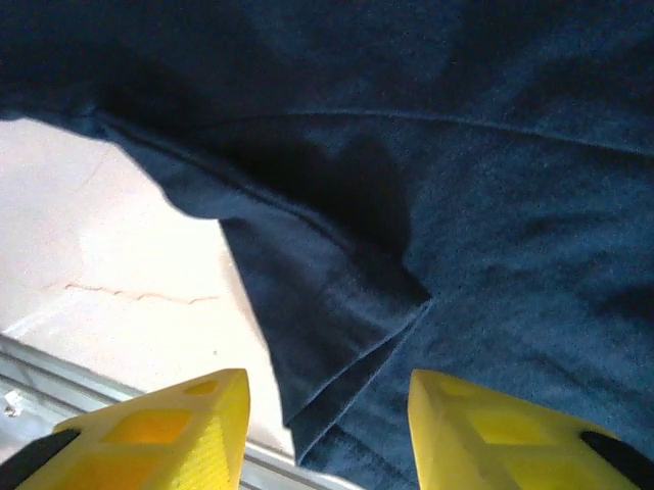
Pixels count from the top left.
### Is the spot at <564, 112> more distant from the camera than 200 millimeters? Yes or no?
No

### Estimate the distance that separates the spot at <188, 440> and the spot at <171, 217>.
97 millimeters

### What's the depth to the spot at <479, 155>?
89 millimeters

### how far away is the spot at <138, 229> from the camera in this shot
153 millimeters

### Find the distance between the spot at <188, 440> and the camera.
62 millimeters

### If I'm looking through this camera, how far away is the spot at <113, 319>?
193 millimeters

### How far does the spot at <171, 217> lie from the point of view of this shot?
143 millimeters

